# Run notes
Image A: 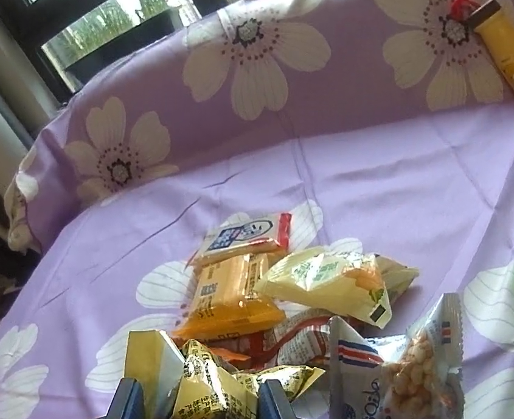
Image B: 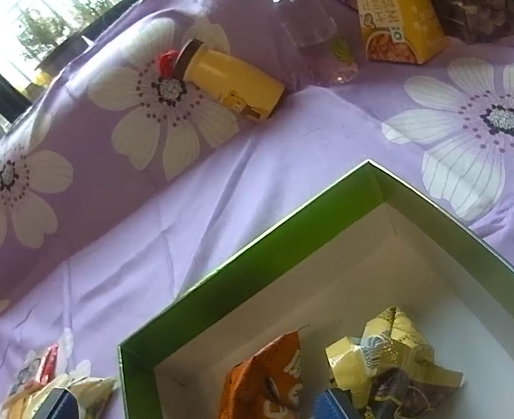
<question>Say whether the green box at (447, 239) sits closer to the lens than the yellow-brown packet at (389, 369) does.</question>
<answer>No</answer>
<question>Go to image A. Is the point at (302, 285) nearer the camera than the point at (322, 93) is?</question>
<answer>Yes</answer>
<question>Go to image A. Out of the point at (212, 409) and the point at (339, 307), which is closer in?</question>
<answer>The point at (212, 409)</answer>
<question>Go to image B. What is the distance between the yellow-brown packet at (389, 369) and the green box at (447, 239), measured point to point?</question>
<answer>7.7 centimeters</answer>
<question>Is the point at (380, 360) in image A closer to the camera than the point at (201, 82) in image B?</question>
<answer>Yes</answer>
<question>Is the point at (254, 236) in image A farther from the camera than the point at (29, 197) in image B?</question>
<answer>No</answer>
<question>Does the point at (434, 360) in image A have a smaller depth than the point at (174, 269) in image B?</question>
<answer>Yes</answer>
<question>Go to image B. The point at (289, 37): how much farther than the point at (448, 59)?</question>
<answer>6.0 centimeters</answer>
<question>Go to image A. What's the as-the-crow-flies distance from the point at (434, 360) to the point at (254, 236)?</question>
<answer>19.7 centimeters</answer>
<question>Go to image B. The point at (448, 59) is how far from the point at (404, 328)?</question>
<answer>37.4 centimeters</answer>
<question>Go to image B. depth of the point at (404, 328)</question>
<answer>16.5 centimeters</answer>
